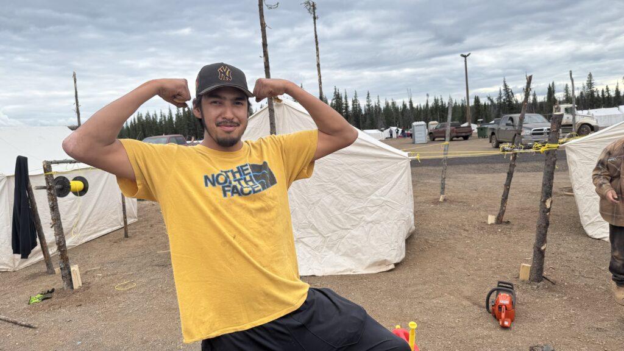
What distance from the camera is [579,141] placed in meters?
6.05

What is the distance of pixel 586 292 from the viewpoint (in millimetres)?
4270

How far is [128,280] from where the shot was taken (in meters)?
5.89

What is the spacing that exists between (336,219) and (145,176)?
14.0ft

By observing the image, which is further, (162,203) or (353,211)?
(353,211)

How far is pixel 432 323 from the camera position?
3.86 m

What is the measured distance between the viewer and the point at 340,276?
5438 mm

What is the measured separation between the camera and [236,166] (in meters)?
1.64

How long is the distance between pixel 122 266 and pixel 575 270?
7.29 m

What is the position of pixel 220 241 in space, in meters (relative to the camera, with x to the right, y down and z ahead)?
(-0.38, 0.27, 1.48)

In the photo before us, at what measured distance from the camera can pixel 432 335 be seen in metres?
3.62

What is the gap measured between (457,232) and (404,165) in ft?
7.53

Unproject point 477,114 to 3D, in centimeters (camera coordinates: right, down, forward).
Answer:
(3521, -1303, 7662)

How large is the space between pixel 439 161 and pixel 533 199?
426 inches

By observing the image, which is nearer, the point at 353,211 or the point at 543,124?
the point at 353,211

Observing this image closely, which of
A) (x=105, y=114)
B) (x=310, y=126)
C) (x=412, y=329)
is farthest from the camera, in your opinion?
(x=310, y=126)

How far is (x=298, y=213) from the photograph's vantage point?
5.73 m

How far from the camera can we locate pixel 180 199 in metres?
1.50

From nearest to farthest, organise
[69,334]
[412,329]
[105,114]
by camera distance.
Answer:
1. [105,114]
2. [412,329]
3. [69,334]

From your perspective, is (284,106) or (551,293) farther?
(284,106)

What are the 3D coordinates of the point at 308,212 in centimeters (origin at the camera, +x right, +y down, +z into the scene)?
(-6, 59, 569)

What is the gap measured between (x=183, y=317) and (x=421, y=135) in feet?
111

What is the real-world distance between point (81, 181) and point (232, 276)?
5.74 meters
